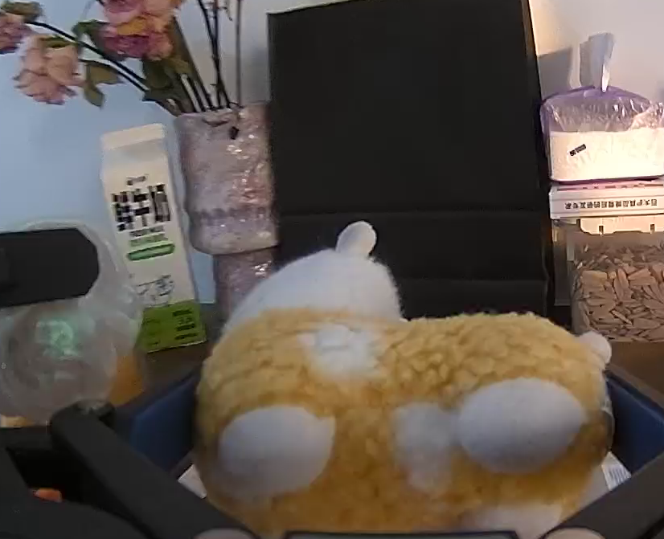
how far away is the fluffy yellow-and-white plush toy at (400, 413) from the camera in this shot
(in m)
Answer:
Approx. 0.109 metres
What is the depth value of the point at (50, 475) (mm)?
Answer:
Approx. 82 millimetres
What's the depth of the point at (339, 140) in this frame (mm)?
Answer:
Approx. 547 millimetres
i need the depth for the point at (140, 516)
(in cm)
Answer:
Approx. 6.4 centimetres
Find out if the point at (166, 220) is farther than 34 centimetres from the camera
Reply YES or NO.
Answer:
YES
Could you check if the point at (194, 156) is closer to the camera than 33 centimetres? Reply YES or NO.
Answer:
NO
